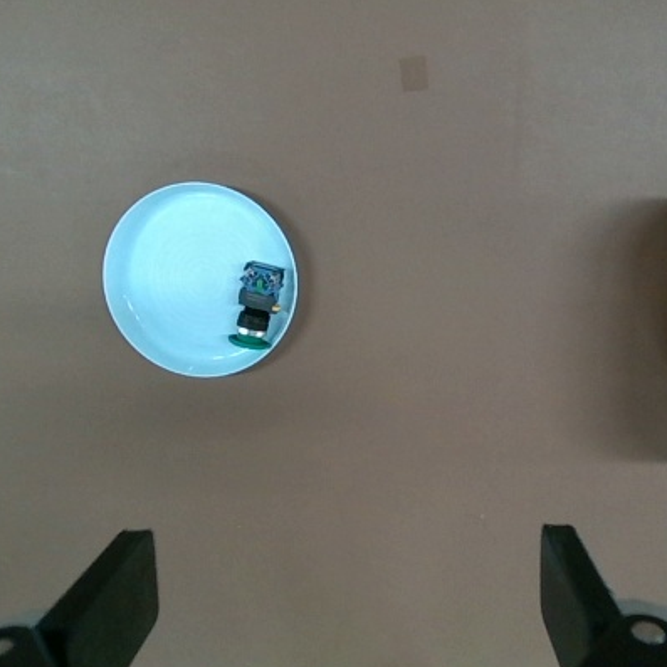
the light-blue dish seen at [177, 252]_width: 18.2 cm
